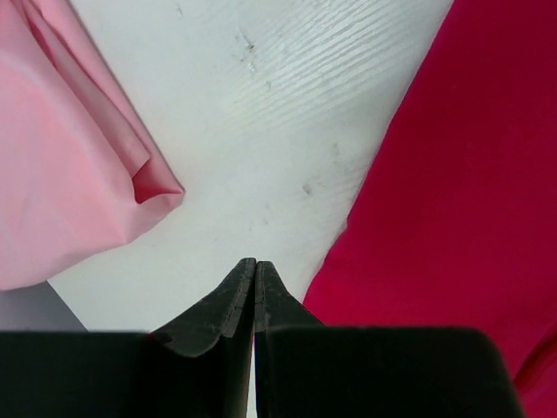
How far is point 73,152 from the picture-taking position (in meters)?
0.25

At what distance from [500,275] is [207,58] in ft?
0.66

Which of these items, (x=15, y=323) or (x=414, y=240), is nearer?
(x=414, y=240)

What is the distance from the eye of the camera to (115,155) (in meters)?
0.23

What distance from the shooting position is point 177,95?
9.06 inches

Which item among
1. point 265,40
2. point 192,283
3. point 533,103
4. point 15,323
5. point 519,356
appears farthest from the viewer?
point 15,323

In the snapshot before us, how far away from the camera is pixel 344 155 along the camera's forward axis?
0.704ft

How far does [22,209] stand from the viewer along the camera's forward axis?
28.3 centimetres

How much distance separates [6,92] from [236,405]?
264 mm

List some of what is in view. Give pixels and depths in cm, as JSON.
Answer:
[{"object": "crimson shirt", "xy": [468, 178], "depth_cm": 19.5}, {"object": "pale pink t-shirt", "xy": [42, 149], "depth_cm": 25.5}]

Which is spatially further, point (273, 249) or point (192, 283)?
point (192, 283)

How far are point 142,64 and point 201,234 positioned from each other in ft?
0.38

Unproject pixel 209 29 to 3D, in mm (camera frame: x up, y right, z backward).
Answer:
(97, -37, -208)

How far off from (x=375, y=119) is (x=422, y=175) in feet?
0.13

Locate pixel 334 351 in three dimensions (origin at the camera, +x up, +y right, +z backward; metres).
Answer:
(-0.012, 0.005, -0.033)

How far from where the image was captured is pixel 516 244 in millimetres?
199

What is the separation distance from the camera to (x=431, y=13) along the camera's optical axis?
175 millimetres

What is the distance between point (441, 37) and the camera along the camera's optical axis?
17.6cm
